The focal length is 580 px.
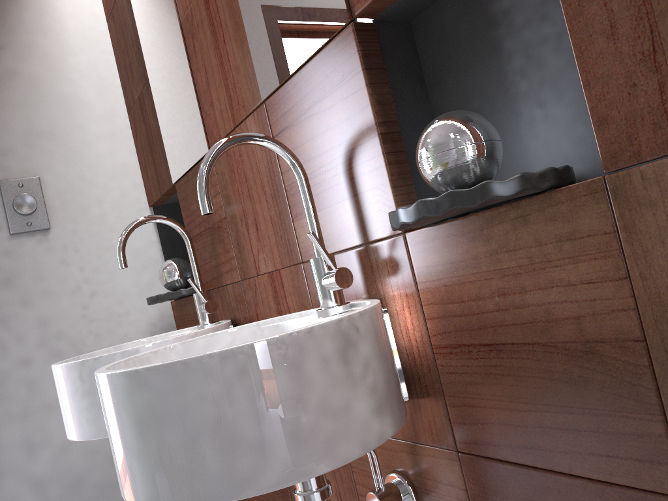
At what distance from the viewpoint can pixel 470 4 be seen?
0.80 meters

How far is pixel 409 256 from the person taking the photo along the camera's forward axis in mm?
828

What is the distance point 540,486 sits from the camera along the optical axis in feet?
2.29

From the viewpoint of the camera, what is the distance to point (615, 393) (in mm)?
590

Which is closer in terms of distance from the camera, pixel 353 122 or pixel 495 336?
pixel 495 336

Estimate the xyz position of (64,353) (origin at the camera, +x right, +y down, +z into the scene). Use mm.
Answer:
(-801, 307, 1718)

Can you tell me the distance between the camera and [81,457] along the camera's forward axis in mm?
1699

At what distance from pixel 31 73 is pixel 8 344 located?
83cm

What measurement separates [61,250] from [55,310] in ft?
0.60

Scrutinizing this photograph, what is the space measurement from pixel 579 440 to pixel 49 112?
5.77 feet

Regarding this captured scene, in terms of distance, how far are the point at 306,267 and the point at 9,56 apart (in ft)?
4.32

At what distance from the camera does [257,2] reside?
105 cm

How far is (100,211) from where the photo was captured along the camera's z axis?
183cm

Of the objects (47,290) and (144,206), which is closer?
(47,290)

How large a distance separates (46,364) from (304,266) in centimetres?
103

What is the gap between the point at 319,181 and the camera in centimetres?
99

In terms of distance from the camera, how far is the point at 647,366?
1.82ft

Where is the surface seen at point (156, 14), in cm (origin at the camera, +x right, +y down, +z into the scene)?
(-46, -61, 150)

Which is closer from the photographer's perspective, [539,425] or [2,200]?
[539,425]

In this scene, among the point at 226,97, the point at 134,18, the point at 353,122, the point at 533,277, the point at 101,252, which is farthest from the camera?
the point at 101,252

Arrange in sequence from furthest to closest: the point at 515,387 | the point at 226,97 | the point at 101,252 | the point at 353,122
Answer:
the point at 101,252, the point at 226,97, the point at 353,122, the point at 515,387

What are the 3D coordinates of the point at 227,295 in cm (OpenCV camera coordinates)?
(-27, 11, 146)

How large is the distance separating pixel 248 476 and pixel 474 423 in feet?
1.03
